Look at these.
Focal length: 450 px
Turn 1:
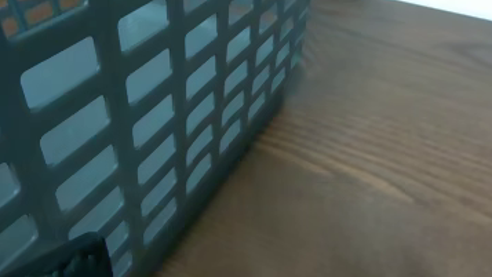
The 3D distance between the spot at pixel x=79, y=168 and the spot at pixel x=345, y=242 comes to 18.4cm.
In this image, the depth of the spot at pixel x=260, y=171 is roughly 34.4cm.
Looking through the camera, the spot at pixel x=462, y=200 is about 31.1cm away.
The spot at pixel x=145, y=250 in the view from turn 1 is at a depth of 24.2cm.
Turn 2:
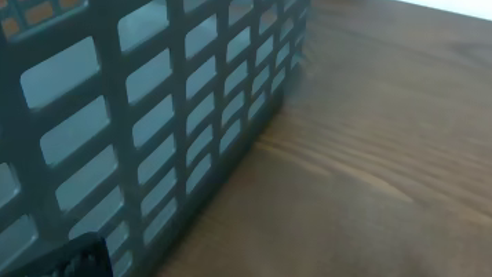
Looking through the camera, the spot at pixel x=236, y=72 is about 27.3cm away.
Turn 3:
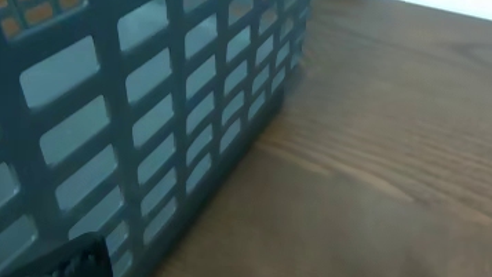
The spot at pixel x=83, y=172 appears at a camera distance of 18.5cm.
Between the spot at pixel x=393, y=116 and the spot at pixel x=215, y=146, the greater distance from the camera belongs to the spot at pixel x=393, y=116.
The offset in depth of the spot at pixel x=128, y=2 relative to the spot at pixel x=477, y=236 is -13.4cm.
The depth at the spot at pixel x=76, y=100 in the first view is 15.0cm.
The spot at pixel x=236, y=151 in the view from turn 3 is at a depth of 31.9cm.
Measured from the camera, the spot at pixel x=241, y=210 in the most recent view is 31.6cm away.
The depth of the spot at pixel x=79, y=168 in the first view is 16.6cm.
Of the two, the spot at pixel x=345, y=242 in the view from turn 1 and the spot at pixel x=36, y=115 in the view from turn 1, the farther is the spot at pixel x=345, y=242 in the view from turn 1.
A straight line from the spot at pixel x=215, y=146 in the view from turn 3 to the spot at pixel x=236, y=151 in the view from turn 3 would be 4.4cm long.
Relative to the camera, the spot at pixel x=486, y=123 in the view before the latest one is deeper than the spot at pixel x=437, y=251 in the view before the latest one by 9.7cm.
